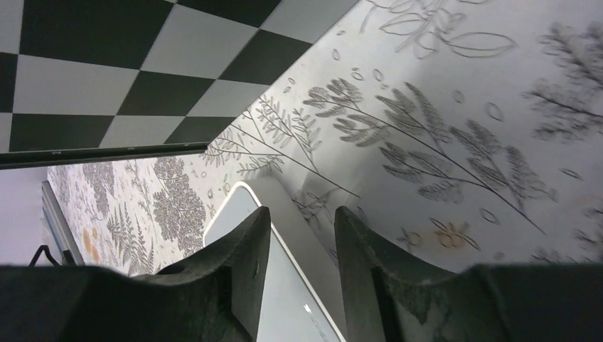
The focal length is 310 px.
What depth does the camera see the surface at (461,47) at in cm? It's 10.9 cm away.
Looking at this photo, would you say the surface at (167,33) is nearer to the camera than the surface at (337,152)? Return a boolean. true
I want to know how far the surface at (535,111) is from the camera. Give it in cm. I'd say 9.8 cm.
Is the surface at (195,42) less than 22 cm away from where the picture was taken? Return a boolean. true
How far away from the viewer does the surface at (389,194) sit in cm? About 13.4 cm from the camera.
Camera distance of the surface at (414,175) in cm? Somewhere near 12.6 cm.
